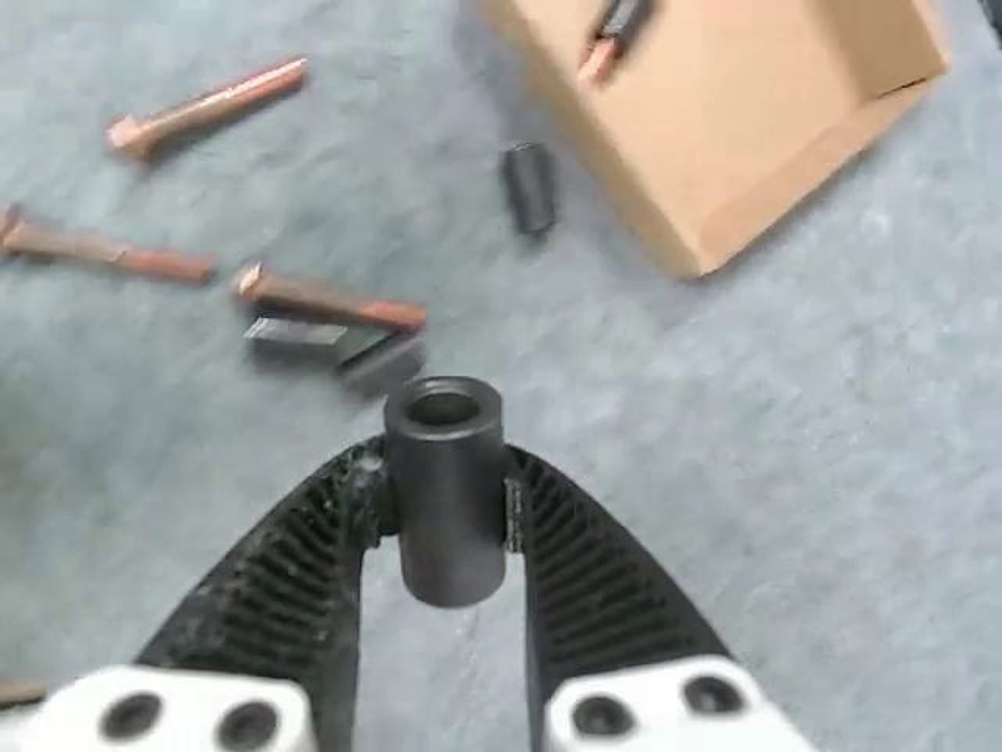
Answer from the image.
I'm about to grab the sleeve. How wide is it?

1.8 cm, roughly.

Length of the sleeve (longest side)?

Roughly 4.2 cm.

